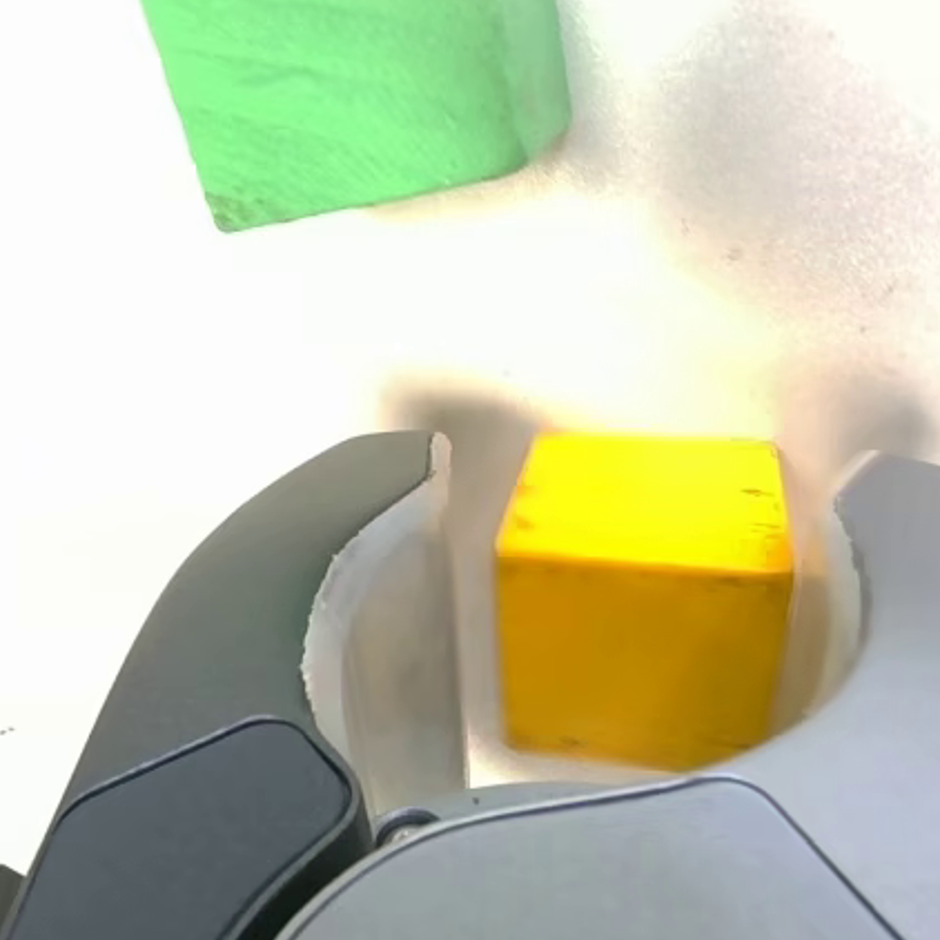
The yellow cube seen at (640, 622) and the green cube seen at (357, 90): distance in centimeters?
=> I'd say 7.4 centimetres.
2 centimetres: is the yellow cube seen at (640, 622) wider than that?
=> yes
Can u tell how long the yellow cube seen at (640, 622) is
In centimeters, please.
=> 5.4 centimetres or so.
